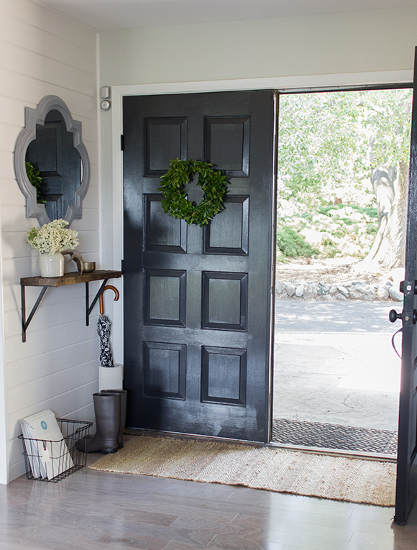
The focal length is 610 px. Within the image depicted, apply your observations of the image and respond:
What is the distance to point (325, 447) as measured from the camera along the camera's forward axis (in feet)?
12.6

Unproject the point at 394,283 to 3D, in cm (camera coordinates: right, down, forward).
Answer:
(294, 14, 959)

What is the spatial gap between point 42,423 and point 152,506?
2.68ft

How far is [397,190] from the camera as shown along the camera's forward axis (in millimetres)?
9725

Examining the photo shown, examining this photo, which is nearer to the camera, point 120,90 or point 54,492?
point 54,492

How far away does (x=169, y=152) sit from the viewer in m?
3.82

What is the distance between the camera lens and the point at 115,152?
12.9 feet

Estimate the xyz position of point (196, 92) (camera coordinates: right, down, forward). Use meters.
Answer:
(-0.07, -1.12, 3.74)

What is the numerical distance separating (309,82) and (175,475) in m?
2.35

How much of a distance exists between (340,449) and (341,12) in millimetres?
2592

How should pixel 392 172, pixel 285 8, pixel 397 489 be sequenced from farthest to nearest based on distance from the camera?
pixel 392 172 > pixel 285 8 > pixel 397 489

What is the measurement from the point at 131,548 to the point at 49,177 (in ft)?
6.61

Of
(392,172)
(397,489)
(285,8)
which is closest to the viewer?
(397,489)

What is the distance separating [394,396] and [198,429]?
7.10ft

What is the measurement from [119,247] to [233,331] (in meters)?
0.93

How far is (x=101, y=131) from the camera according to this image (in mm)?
3956

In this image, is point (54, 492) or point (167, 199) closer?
point (54, 492)

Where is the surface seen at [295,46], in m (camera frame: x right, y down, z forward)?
(0.51, -1.33, 3.55)

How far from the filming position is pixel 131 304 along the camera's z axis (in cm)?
398

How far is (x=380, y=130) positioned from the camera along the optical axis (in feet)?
29.6

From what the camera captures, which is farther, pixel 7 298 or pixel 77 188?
pixel 77 188

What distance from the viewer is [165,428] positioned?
13.0 feet

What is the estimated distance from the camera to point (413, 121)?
2625 millimetres
